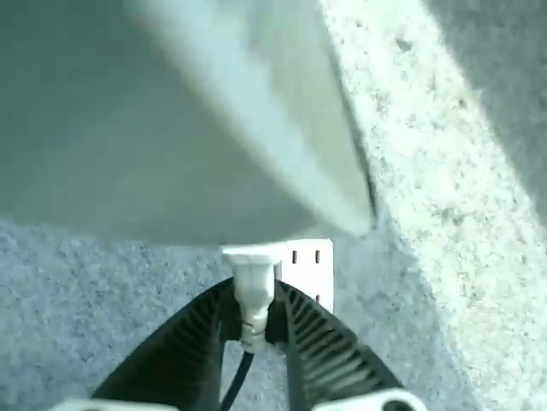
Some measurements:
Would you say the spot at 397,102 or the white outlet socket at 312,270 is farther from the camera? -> It would be the spot at 397,102.
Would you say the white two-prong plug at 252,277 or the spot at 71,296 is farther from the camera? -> It would be the spot at 71,296.
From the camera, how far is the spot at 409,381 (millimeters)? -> It's roughly 216 mm from the lens.
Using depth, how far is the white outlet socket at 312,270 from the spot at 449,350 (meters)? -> Roughly 0.099 m.
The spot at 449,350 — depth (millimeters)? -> The spot at 449,350 sits about 222 mm away.
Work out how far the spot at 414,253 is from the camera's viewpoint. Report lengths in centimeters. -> About 22.2 cm from the camera.
